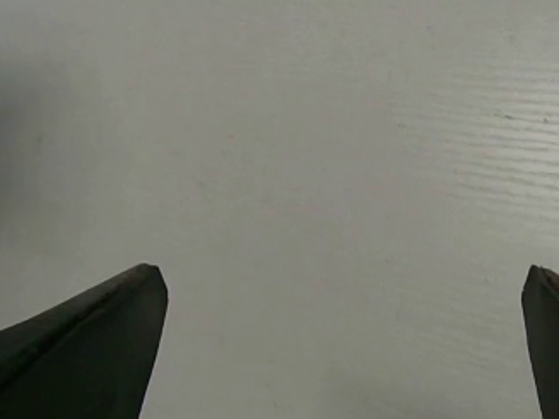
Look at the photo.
<question>Depth to the spot at 318,414, please. Use millimeters. Digits only.</question>
<answer>265</answer>
<question>From this vantage point, how far off is the spot at 248,218? Use millimeters. Digits only.</question>
<answer>300</answer>
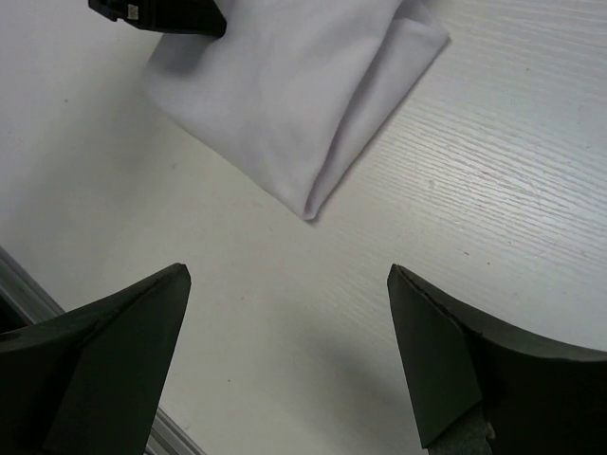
<question>Depth to the spot at 276,309, please. Use millimeters. Digits only.</question>
<answer>291</answer>
<question>From this vantage point, how far off is the spot at 287,134? Use millimeters. Digits only.</question>
<answer>297</answer>
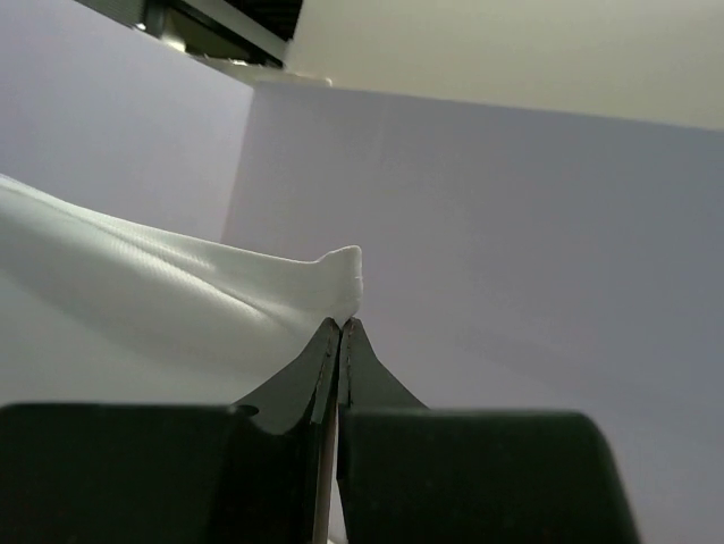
<question>Depth to the spot at 341,265, please. Use millimeters. Digits only.</question>
<answer>153</answer>
<question>From this vantage point, how far off is the spot at 528,279? Use millimeters. Digits only.</question>
<answer>533</answer>
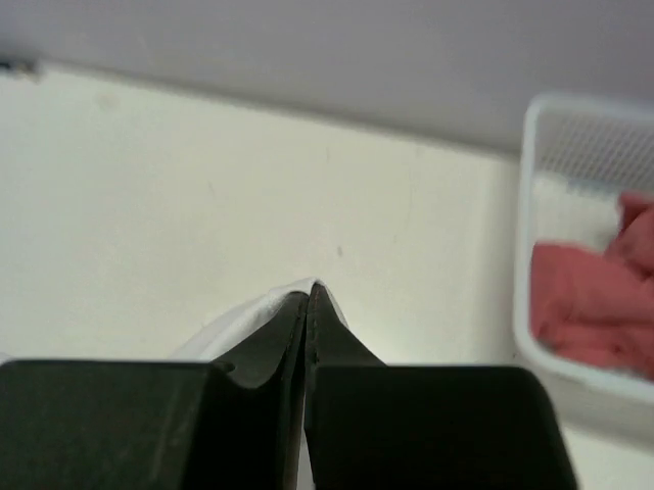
<question>Depth to the spot at 313,76, please. Use millimeters. Digits only.</question>
<answer>569</answer>
<question>From this vantage point, how far off is the spot at 44,289? Use millimeters. Digits only.</question>
<answer>510</answer>
